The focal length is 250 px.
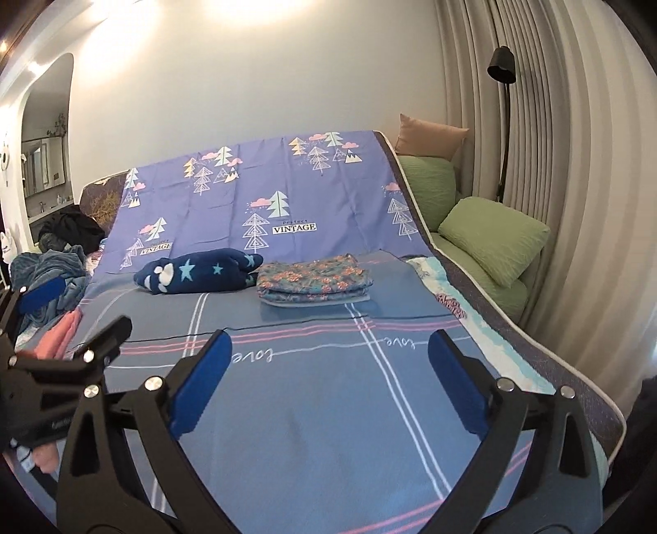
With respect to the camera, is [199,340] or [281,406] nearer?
[281,406]

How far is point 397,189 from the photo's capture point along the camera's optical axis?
1109mm

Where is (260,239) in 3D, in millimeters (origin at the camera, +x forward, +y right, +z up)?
(908, -251, 80)

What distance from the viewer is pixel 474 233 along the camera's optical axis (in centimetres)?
93.2

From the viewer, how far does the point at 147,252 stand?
33.64 inches

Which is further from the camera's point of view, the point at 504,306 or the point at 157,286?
the point at 504,306

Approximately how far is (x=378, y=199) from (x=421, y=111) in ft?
2.524

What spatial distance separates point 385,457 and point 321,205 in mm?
951

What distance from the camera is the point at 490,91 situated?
878mm

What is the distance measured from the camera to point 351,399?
29.2 cm

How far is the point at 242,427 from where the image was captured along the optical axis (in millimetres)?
241

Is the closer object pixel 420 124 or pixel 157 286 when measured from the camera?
pixel 157 286

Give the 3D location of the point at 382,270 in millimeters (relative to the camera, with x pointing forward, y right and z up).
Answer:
(691, 148, -26)

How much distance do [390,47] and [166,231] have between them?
1629 mm

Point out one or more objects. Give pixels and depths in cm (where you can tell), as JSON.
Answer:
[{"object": "black floor lamp", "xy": [503, 70]}, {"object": "green cushions", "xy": [489, 238], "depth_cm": 84.8}, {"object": "bed", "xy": [312, 431], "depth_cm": 24.5}, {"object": "pink garment", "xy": [58, 333]}]

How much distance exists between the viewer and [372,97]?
1.243 metres

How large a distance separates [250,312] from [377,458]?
345 mm

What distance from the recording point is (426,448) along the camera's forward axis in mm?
223
